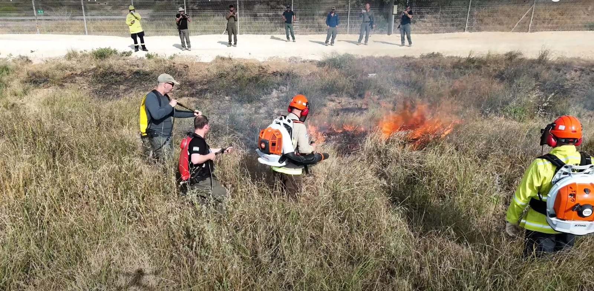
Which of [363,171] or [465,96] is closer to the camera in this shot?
[363,171]

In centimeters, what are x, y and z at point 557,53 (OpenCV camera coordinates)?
(895, -315, 1316)

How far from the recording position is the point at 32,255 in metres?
3.39

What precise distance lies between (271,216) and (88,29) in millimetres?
17925

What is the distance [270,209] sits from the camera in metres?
3.95

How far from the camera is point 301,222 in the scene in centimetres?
376

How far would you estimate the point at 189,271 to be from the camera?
3.28 m

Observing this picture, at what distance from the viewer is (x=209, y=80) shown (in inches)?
448

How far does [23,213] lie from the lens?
151 inches

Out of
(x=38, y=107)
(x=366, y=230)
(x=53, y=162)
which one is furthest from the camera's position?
(x=38, y=107)

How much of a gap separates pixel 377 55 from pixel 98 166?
36.7 feet

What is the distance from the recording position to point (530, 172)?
9.30 ft

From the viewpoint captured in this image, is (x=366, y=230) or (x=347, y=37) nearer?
(x=366, y=230)

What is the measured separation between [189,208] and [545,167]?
307 centimetres

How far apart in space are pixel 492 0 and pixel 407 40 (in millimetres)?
5147

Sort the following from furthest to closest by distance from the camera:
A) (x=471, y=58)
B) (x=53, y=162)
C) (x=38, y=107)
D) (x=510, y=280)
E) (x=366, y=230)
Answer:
(x=471, y=58)
(x=38, y=107)
(x=53, y=162)
(x=366, y=230)
(x=510, y=280)

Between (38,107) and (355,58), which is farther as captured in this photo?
(355,58)

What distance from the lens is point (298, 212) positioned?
154 inches

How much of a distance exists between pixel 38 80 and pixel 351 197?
38.1 feet

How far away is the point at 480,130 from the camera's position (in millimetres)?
6195

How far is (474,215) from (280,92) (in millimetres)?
6334

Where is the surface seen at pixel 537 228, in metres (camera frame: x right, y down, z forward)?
(1.86, 0.64, 2.97)

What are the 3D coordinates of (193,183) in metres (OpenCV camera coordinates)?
(-1.08, 0.39, 3.99)
